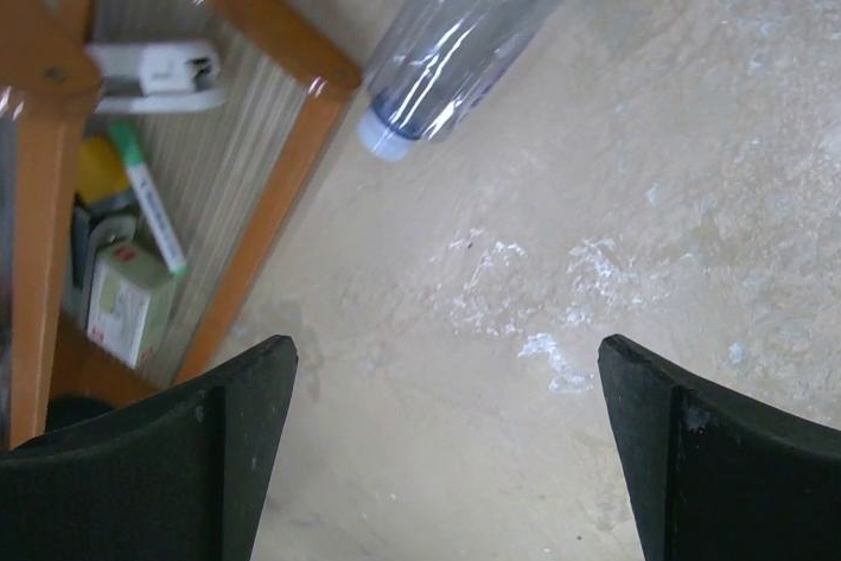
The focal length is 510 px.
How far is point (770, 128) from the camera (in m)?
0.25
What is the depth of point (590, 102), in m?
0.27
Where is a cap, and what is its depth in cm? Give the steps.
Position in the image: (388, 145)
Edges: (360, 121), (403, 155)
Apparent size = sqrt((403 - 360)**2 + (155 - 121)**2) = 55 px
Physical size ~ 2.9 cm
Distance from the camera = focal length * physical size / apparent size = 510 * 2.9 / 55 = 26.9 cm
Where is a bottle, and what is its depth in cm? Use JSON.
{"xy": [451, 46], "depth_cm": 23.9}
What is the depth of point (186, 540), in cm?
8.9
